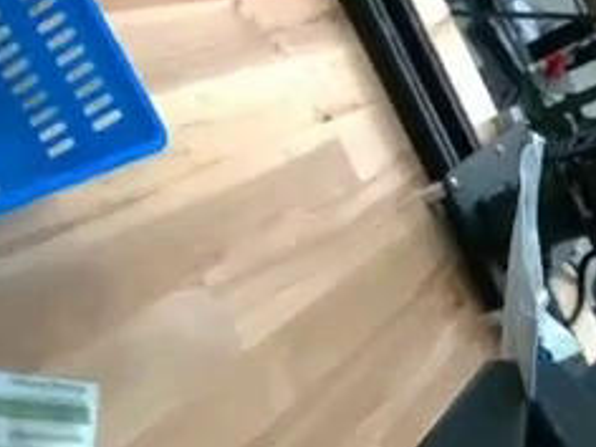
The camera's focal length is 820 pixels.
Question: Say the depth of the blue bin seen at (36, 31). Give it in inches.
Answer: 13.7 inches

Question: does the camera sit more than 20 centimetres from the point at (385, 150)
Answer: yes

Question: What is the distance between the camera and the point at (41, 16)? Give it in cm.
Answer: 34.4 centimetres

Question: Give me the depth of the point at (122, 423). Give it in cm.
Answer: 34.4 centimetres

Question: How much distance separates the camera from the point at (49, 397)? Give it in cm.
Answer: 32.5 centimetres

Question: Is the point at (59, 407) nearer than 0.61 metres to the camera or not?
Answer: yes

